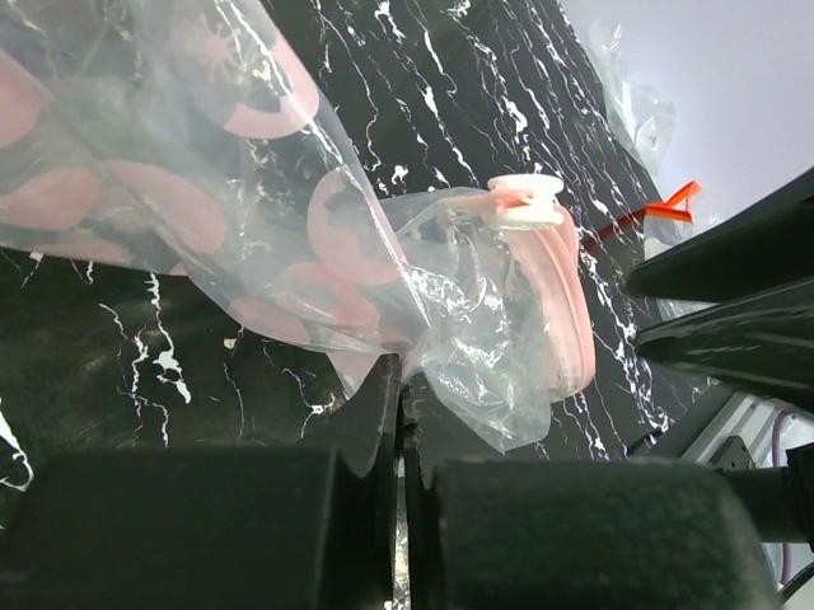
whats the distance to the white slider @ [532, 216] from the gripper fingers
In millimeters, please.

59 mm.

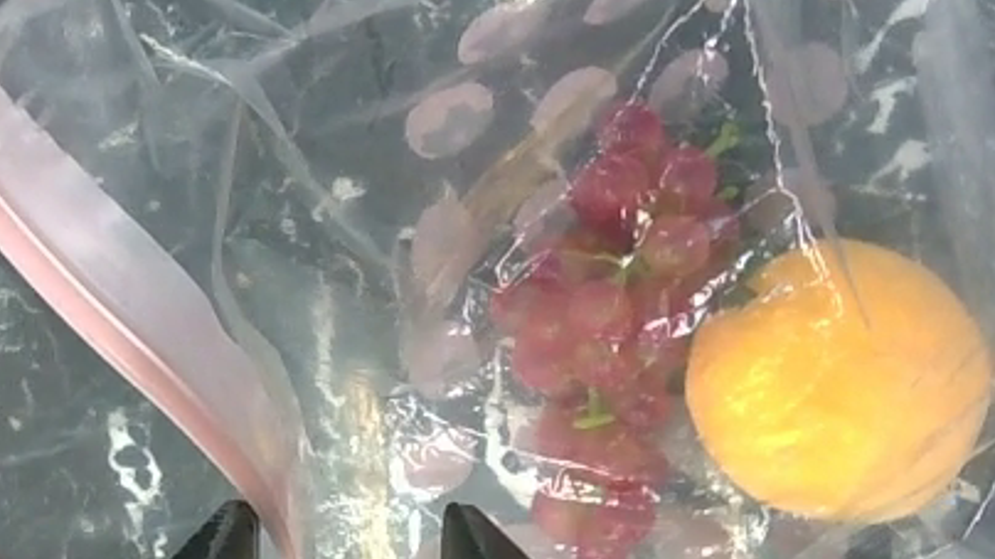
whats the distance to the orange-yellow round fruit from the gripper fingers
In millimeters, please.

200 mm.

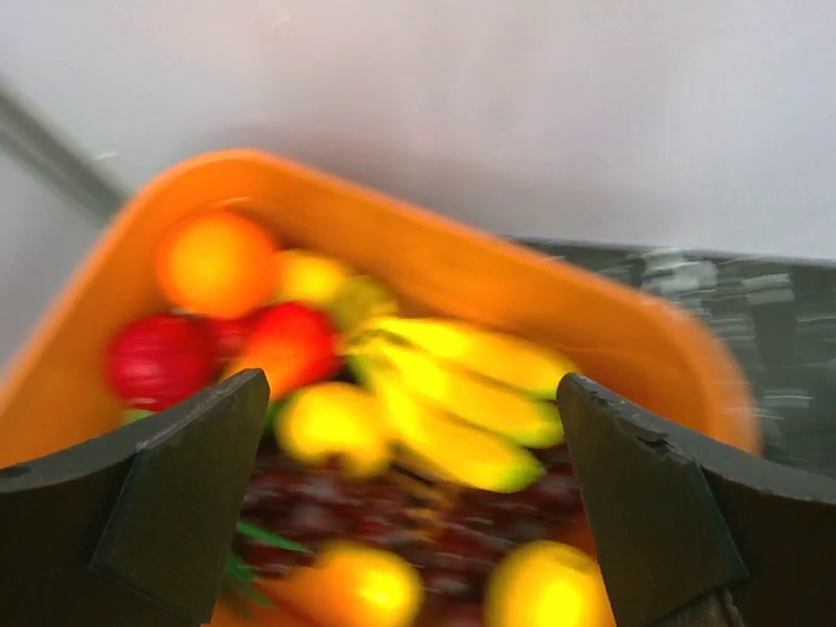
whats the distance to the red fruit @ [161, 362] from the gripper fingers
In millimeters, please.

237 mm.

